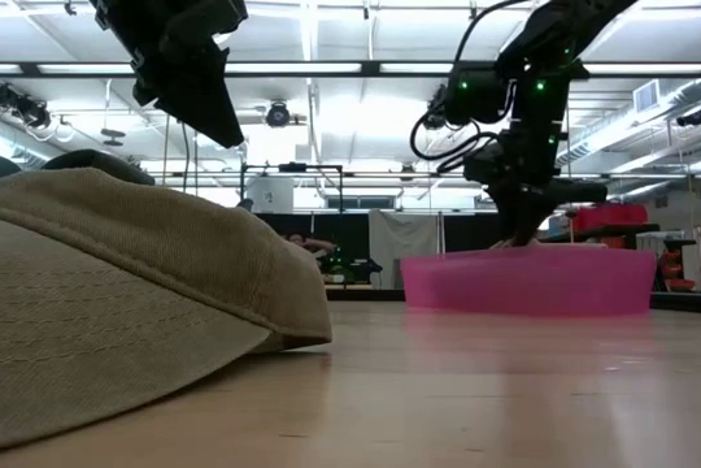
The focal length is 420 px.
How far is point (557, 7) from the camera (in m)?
0.461
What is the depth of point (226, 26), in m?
0.291
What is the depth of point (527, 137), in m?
0.478
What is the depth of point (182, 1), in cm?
33.7
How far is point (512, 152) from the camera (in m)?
0.452
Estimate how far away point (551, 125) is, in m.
0.477
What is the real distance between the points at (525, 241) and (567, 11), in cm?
26.1
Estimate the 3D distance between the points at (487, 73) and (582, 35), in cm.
10.2
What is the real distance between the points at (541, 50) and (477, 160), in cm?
14.3
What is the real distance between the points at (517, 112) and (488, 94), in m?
0.039
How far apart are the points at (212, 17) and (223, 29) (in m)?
0.010
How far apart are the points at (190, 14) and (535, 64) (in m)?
0.419
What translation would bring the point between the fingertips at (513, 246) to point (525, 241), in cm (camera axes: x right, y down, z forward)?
0.7, -0.7, -1.7
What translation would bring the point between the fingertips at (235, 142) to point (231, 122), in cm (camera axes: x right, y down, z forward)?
0.1, -1.2, -2.3
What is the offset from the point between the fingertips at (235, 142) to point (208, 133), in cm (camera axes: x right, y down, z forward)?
-2.5, -0.8, -0.2
